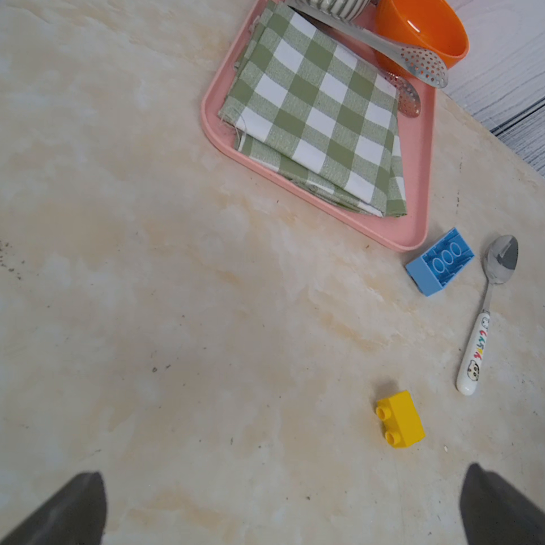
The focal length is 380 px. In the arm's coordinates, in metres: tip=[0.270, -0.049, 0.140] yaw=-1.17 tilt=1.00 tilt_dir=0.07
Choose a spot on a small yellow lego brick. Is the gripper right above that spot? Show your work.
Small yellow lego brick: pixel (396, 409)
Spot straight below the gripper: (164, 476)
Offset right in the image ≈ 0.150 m
Offset up in the image ≈ 0.037 m
Image right, in the arm's axes = (cos(yaw), sin(yaw)) = (cos(-1.17), sin(-1.17)) = (0.390, -0.921)
Image up, in the arm's axes = (-sin(yaw), cos(yaw)) = (0.921, 0.390)
Move = offset right × image right + offset up × image up = 0.150 × (0.390, -0.921) + 0.037 × (0.921, 0.390) = (0.093, -0.124) m
Goal = tip + move = (0.270, -0.049) + (0.093, -0.124) = (0.363, -0.173) m
Distance to move = √(0.093² + (-0.124)²) = 0.155 m
Lined up (within 0.02 m)? 0.155 ≥ 0.02, so no
